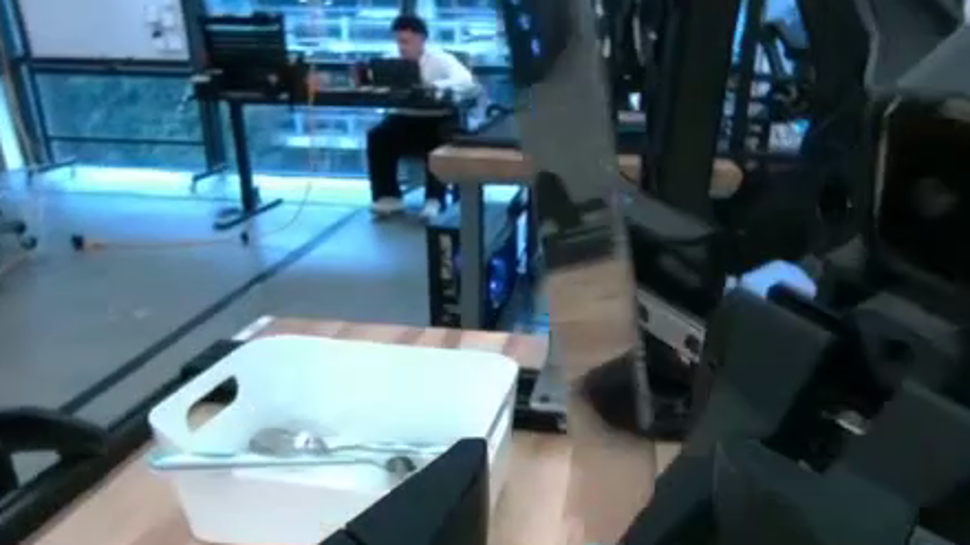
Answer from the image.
Prompt: Which direction and how far sideways to align the fingertips with the white bin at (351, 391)? Reply in plain English.
Response: The TCP must translate sideways to align with the white bin, by 14.4 cm to the left.

Prompt: What forward distance along the approach axis separates the fingertips from the white bin? Reply in plain English.
Response: In the pointing direction, the distance still to close between the jaws and the white bin is 36.8 cm.

